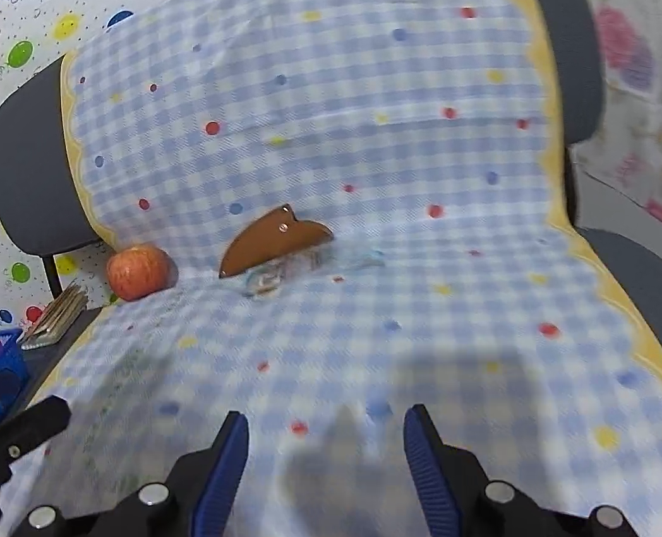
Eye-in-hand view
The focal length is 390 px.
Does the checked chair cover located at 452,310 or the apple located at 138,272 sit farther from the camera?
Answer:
the apple
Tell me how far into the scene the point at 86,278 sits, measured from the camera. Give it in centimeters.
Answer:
61.8 centimeters
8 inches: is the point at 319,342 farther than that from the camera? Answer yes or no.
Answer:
yes
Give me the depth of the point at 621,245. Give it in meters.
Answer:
0.321 meters
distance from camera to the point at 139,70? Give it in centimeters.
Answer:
37.0 centimeters
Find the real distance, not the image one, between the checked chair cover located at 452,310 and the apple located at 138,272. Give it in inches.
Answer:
13.9 inches
